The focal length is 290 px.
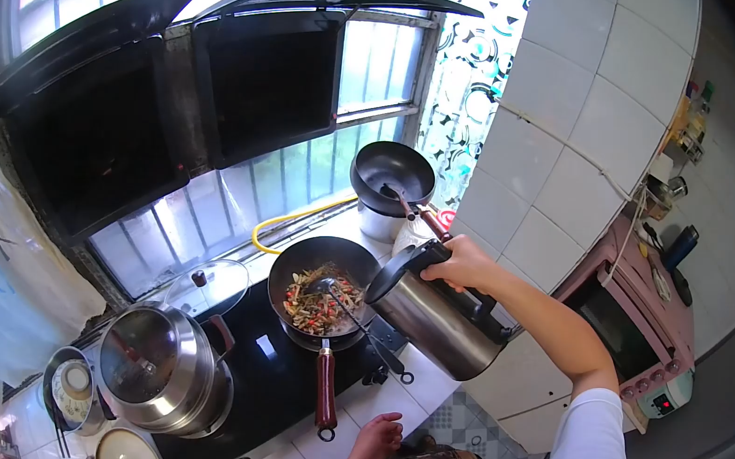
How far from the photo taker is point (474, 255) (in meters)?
0.37

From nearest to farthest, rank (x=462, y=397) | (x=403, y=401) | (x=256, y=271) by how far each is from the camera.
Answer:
(x=403, y=401)
(x=256, y=271)
(x=462, y=397)

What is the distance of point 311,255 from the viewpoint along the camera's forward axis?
2.235ft

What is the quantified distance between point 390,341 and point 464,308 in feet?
0.87

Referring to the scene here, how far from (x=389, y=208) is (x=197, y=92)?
1.972 ft

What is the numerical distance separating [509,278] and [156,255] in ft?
2.78

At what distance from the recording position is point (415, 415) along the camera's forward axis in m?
0.57

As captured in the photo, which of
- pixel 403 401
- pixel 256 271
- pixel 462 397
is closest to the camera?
pixel 403 401

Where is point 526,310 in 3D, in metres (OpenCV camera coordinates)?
(0.212, 0.102, 0.326)

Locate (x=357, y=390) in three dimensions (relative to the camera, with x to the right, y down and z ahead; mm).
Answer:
(-20, 368, 584)

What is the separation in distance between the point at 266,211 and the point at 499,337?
763 millimetres

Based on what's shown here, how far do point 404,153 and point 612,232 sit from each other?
2.205 ft

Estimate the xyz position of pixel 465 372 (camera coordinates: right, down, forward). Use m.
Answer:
(0.182, 0.254, 0.451)

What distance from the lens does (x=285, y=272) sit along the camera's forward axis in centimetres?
65.3

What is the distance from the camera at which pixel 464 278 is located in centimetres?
36.8

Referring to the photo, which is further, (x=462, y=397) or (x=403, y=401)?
(x=462, y=397)

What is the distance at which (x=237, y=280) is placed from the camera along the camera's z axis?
2.533ft

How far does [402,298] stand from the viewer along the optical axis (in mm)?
446

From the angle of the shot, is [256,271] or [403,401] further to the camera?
[256,271]

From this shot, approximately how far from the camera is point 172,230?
192.59 inches

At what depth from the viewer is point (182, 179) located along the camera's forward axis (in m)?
0.52

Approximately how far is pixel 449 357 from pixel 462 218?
33.5 centimetres
